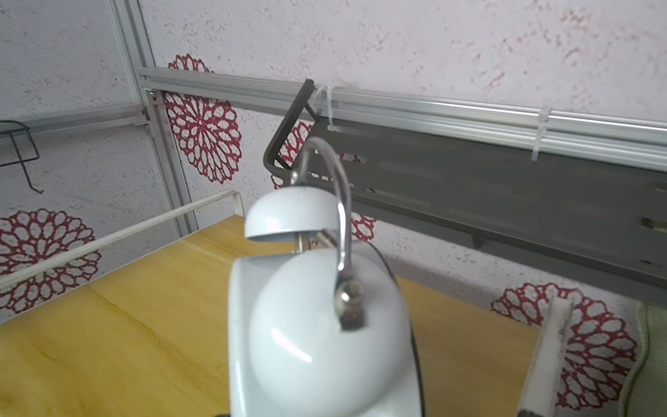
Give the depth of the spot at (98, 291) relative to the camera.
about 258 millimetres
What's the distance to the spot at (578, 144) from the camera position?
about 273 millimetres
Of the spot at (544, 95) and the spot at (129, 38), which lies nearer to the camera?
the spot at (544, 95)
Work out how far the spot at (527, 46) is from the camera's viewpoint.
about 312 millimetres
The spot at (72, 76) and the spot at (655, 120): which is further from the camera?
the spot at (72, 76)
